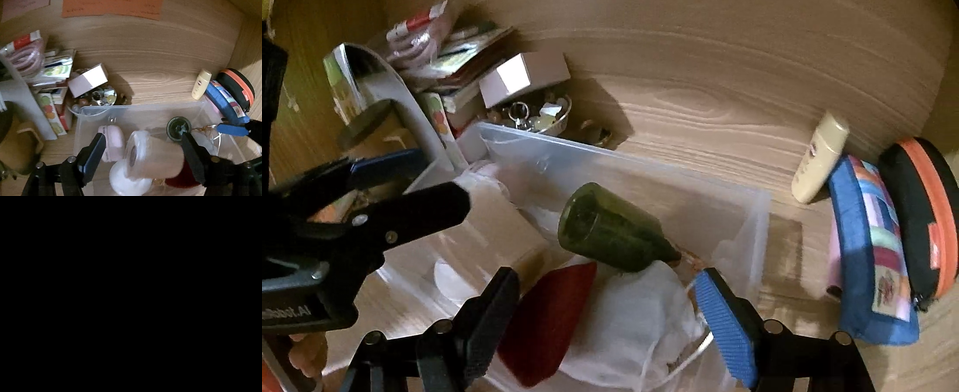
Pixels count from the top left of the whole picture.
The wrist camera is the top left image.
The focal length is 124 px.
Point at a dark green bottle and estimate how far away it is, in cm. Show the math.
Position in the image: (179, 129)
Opposite edges: (167, 136), (187, 119)
Span in the image = sqrt((187 - 167)^2 + (136 - 119)^2) = 26 px
Actual span ≈ 4.2 cm
Depth = focal length * actual span / span in the image = 124 * 4.2 / 26 = 20.0 cm
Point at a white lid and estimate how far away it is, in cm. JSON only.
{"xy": [128, 185], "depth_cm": 14.7}
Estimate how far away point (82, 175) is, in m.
0.065
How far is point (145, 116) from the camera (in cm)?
23.4
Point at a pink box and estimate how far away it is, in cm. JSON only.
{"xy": [88, 80], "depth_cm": 20.3}
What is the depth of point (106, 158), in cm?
16.5
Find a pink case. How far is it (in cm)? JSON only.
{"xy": [111, 145], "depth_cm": 16.5}
